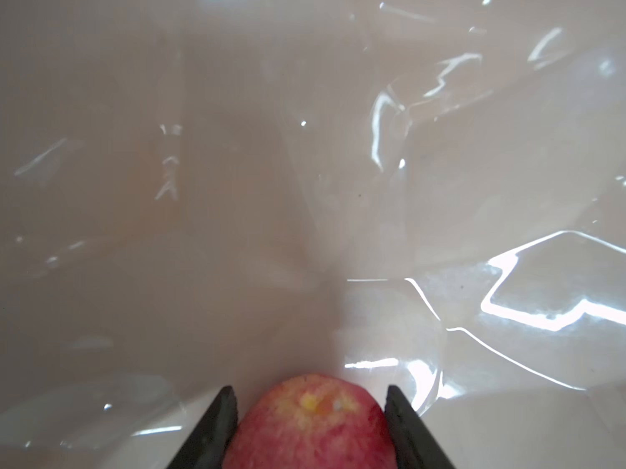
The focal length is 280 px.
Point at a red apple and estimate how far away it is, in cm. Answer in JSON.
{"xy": [312, 440], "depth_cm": 7.1}
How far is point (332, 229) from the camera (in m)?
0.087
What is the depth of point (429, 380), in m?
0.118
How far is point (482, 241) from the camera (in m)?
0.093
